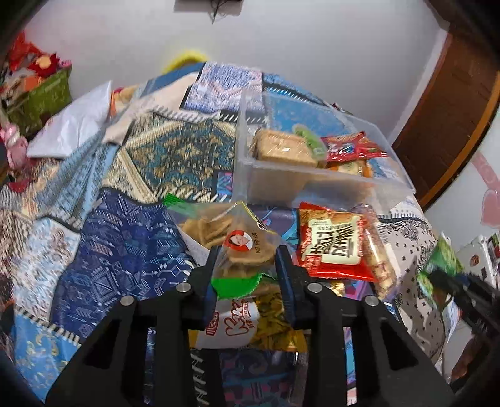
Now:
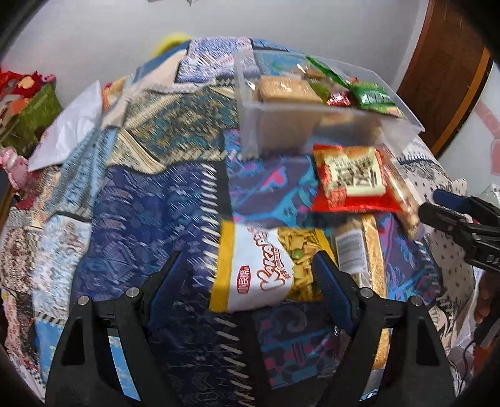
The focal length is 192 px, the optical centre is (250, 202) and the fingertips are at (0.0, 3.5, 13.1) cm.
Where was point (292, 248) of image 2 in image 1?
[260, 302]
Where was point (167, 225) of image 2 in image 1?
[152, 259]
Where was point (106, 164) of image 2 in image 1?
[101, 183]
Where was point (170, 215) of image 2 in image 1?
[155, 250]
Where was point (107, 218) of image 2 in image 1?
[97, 241]
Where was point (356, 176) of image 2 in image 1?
[334, 245]
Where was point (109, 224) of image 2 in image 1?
[98, 248]
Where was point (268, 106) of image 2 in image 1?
[262, 164]
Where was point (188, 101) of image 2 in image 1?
[190, 132]
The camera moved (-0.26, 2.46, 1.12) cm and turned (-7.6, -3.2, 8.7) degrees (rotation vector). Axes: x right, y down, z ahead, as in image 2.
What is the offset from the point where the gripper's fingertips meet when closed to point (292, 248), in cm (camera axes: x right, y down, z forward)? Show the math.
Match in image 1: (260, 302)
Lens distortion: too large to triangulate
Estimated depth ≈ 13.1 cm
Right of the camera ≈ 3.0 cm
Down from the camera ≈ 3.3 cm
From the fingertips = (right, down, depth) - fingertips = (3.0, 3.3, 13.1) - (0.0, 3.5, 13.1) = (3.0, -0.2, 0.0) cm
Between the fingers? maybe
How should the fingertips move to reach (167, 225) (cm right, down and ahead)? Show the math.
Match in image 1: (152, 259)
Lens distortion: too large to triangulate
Estimated depth ≈ 16.2 cm
Right of the camera ≈ -7.4 cm
Down from the camera ≈ 2.1 cm
From the fingertips = (right, down, depth) - fingertips = (-7.4, 2.1, 16.2) - (0.0, 3.5, 13.1) = (-7.4, -1.4, 3.1) cm
Between the fingers? no
